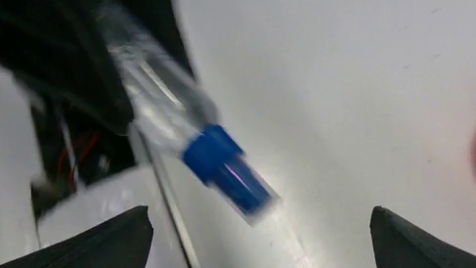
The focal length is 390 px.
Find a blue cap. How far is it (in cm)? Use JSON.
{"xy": [212, 156], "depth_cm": 15.3}
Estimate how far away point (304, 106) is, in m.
0.482
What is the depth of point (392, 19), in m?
0.541
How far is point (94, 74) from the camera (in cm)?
15.5
